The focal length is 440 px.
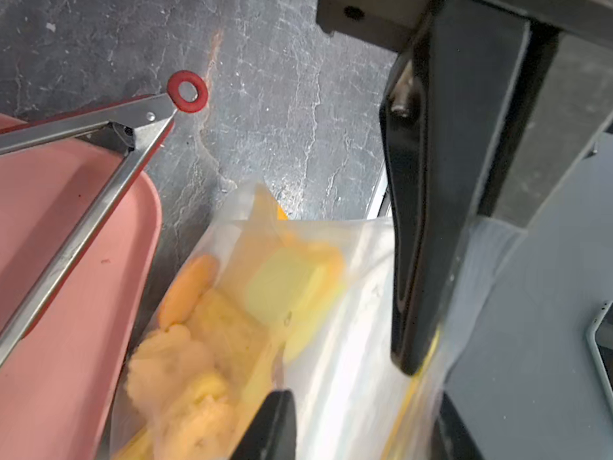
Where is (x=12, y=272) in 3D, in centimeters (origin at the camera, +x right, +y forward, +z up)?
(-13.8, 23.1, -1.7)

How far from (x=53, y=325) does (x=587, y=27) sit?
0.254 m

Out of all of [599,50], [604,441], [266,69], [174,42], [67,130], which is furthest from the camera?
[604,441]

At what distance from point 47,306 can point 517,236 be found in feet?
0.678

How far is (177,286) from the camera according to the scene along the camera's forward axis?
0.259m

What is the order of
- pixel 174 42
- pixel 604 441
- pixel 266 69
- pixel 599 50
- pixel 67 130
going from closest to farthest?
pixel 599 50
pixel 67 130
pixel 174 42
pixel 266 69
pixel 604 441

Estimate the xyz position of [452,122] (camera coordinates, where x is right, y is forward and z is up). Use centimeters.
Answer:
(3.2, 9.0, 2.2)

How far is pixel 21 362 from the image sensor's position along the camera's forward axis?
233 millimetres

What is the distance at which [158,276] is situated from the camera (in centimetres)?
26.8

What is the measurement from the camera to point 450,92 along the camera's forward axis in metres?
0.088

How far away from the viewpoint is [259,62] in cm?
31.1

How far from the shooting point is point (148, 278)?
266 mm

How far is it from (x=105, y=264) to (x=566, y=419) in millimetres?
484

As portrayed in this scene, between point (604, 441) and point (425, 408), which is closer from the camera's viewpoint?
point (425, 408)

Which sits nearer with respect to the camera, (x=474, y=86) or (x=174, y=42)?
(x=474, y=86)

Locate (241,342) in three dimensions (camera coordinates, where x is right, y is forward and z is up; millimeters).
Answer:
(-31, 239, -52)

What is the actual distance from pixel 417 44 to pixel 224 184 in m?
0.209

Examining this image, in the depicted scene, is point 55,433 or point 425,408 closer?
point 425,408

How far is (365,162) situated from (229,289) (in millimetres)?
158

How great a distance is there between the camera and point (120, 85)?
0.262 m

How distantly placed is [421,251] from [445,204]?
12 mm

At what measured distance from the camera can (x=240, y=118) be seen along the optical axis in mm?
301

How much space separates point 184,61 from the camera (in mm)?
283
